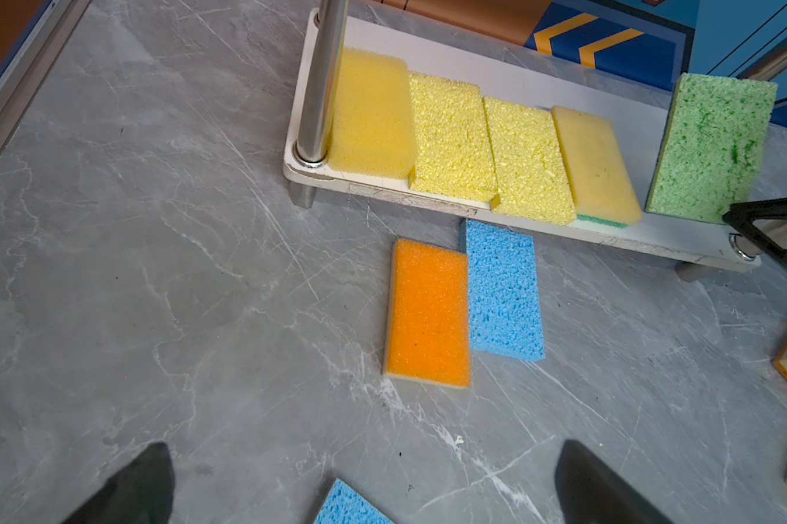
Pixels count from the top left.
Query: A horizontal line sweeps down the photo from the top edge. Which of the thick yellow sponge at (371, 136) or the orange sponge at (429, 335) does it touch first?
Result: the thick yellow sponge
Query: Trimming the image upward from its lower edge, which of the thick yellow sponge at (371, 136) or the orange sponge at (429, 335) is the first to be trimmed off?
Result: the orange sponge
